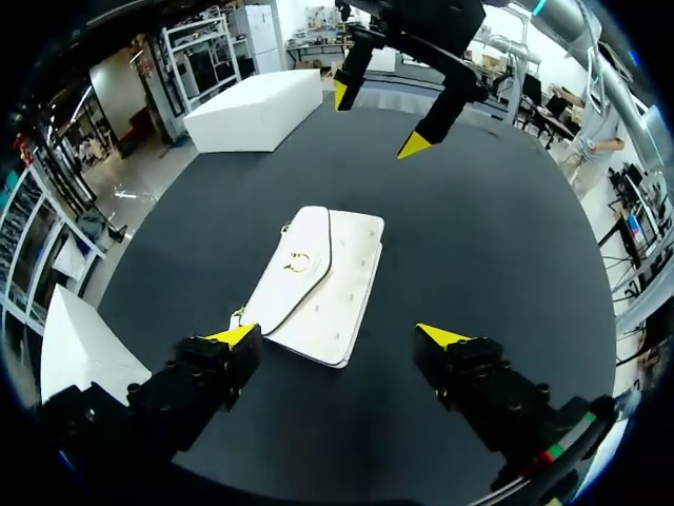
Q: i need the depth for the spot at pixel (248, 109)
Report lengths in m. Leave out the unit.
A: 0.426
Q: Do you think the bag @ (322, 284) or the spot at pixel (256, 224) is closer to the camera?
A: bag @ (322, 284)
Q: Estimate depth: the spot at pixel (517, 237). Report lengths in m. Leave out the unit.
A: 0.341
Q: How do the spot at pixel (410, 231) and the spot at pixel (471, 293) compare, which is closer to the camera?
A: spot at pixel (471, 293)
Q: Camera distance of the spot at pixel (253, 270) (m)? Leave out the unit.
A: 0.336
